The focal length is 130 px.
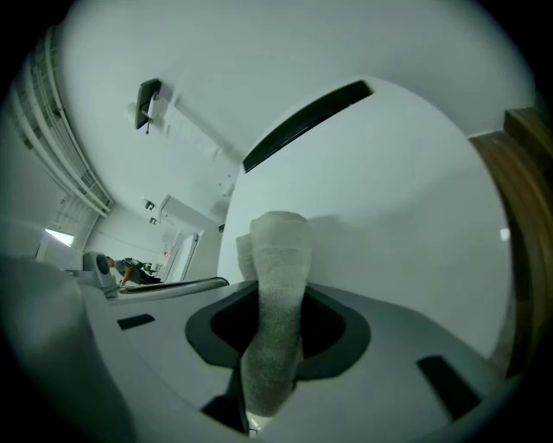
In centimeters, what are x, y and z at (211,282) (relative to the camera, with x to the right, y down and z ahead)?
(-5.8, 5.8, 10.3)

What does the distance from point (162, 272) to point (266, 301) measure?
162.2cm

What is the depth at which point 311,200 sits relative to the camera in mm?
143

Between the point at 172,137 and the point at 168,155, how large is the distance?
0.615 ft

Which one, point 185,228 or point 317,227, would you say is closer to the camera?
point 317,227

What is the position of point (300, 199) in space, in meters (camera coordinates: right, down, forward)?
(0.029, -0.022, 0.155)

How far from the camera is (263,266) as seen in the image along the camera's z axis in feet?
0.289

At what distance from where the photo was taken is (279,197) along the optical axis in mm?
184

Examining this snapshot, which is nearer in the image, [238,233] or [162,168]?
[238,233]

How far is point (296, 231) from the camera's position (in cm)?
9.1

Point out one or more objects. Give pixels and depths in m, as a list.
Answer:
- lid [389, 173]: 0.091 m
- cloth [278, 285]: 0.082 m

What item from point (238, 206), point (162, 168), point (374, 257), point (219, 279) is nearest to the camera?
point (374, 257)

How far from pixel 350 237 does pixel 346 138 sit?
0.124 metres

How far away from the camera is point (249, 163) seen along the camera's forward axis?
292 millimetres

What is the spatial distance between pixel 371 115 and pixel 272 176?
0.562 ft

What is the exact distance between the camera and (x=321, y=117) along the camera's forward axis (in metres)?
0.175

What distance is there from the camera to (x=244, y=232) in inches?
8.38

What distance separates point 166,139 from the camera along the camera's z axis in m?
0.583
